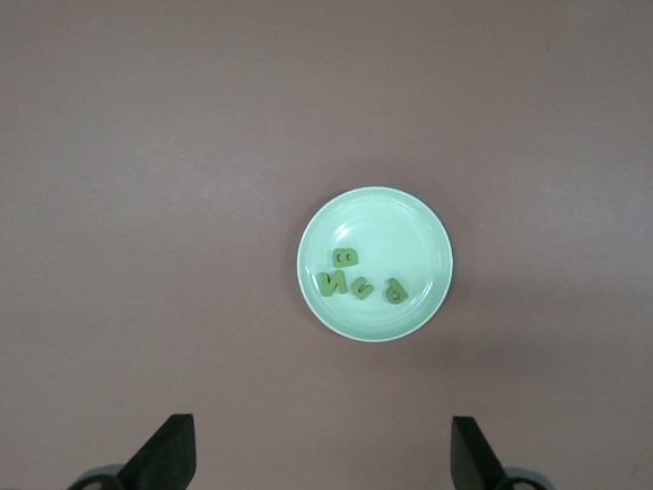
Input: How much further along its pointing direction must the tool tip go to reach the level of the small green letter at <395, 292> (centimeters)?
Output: 42.4 cm
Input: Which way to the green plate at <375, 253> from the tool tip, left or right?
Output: right
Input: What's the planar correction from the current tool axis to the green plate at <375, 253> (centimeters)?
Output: right by 4.3 cm, then up by 5.5 cm
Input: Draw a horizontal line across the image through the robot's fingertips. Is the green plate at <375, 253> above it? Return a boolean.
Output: true
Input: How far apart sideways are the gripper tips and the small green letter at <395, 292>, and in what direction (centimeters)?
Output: right by 7.0 cm
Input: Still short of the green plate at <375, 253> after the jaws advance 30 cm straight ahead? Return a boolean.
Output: true
